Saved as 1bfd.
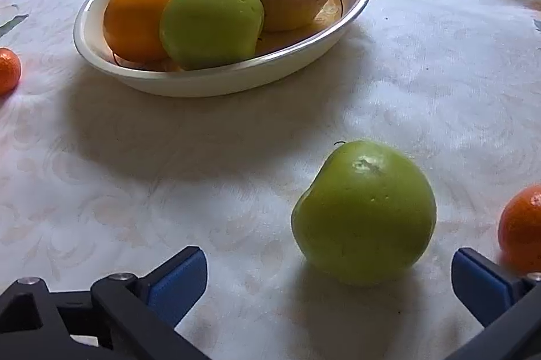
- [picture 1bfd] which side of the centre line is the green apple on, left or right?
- Right
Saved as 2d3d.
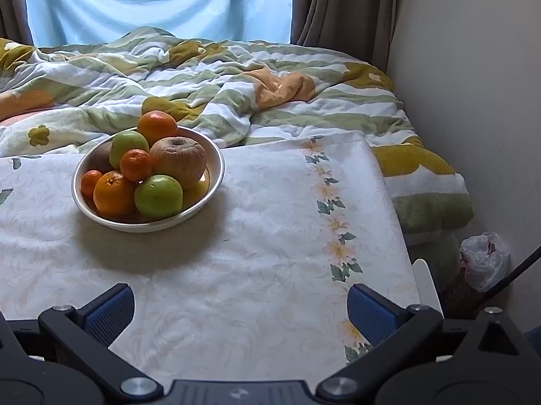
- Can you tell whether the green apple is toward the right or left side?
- Left
